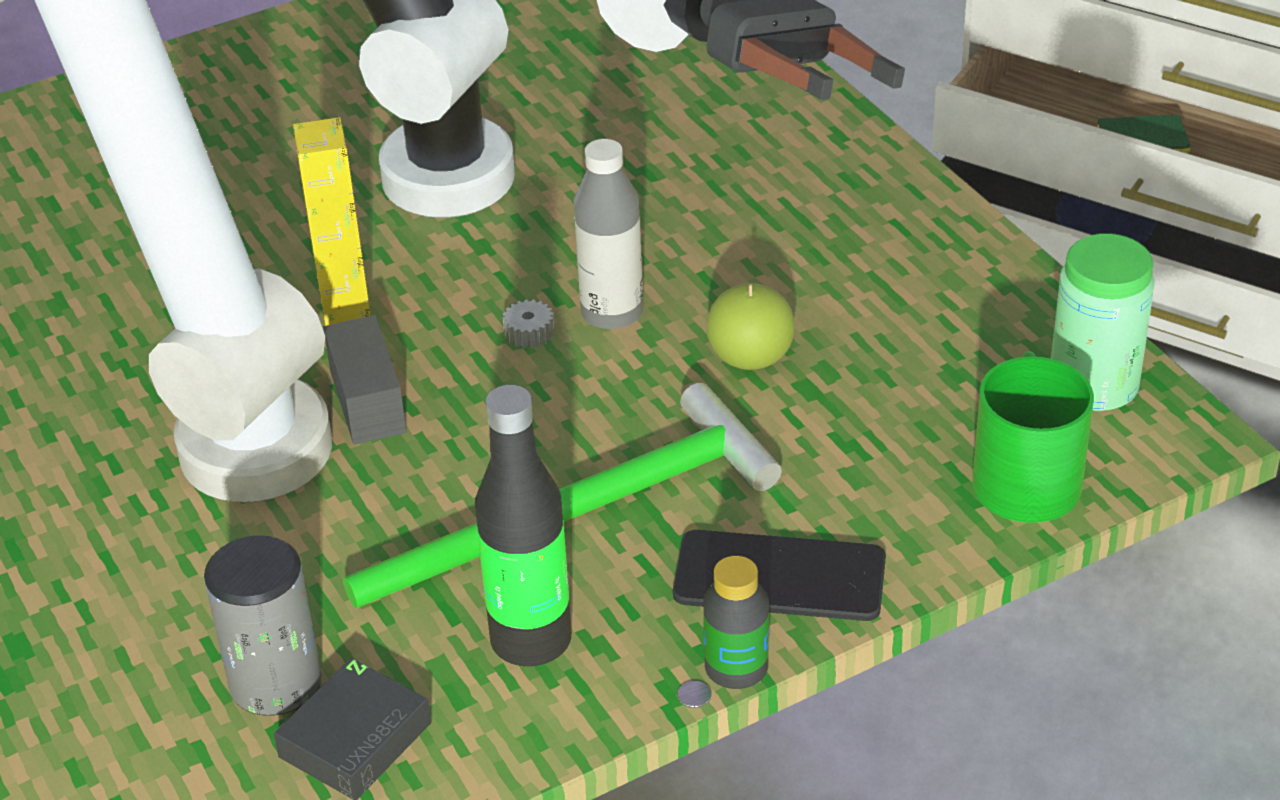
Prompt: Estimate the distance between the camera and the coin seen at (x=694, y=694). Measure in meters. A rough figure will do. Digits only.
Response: 1.6

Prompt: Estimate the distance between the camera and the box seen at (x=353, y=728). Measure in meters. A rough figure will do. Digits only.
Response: 1.6

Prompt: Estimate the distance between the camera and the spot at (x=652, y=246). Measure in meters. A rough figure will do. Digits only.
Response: 2.0

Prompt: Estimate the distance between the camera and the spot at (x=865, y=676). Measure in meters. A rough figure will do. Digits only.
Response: 2.5

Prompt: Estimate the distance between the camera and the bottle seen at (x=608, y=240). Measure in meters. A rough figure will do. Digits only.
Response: 1.9

